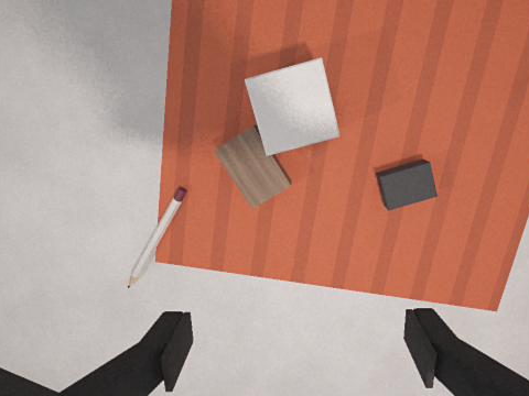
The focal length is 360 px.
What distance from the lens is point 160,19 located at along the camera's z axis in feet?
0.973

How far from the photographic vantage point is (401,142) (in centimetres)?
30.0

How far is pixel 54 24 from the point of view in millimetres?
306

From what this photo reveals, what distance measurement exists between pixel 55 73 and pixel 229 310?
0.261m

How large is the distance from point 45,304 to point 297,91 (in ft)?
1.058

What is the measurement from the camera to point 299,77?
0.244 metres

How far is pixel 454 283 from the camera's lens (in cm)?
32.7

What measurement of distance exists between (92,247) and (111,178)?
0.072 metres

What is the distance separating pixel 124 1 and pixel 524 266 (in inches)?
16.60

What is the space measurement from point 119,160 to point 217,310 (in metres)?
0.169

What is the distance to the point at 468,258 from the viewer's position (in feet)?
1.048

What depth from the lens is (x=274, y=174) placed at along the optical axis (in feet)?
0.968

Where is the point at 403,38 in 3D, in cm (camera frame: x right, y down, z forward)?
(11.3, -12.9, 28.0)

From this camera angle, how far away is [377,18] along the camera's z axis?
0.913 ft

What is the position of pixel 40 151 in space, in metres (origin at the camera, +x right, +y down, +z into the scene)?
(-0.196, -0.041, 0.334)

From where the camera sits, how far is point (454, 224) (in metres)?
0.313

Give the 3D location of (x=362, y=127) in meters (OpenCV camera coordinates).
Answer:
(0.085, -0.061, 0.300)
